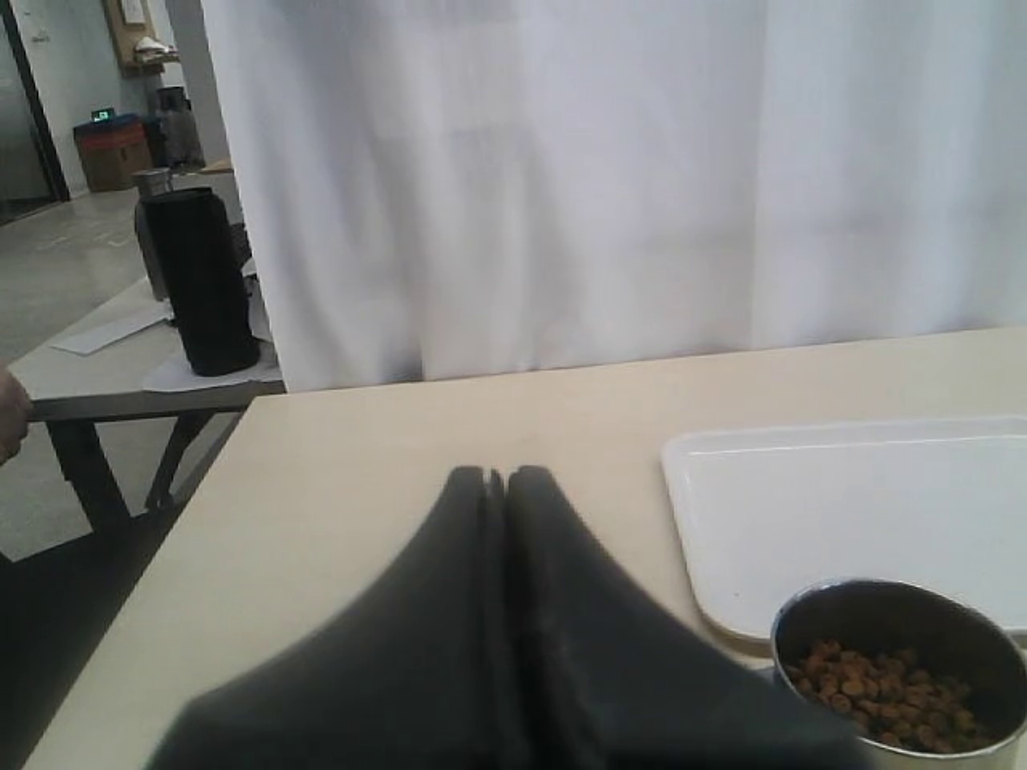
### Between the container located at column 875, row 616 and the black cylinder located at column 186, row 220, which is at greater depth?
The black cylinder.

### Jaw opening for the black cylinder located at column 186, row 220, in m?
Around 0.076 metres.

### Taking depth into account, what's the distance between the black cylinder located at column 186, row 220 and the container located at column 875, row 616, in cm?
Around 72.0 centimetres.

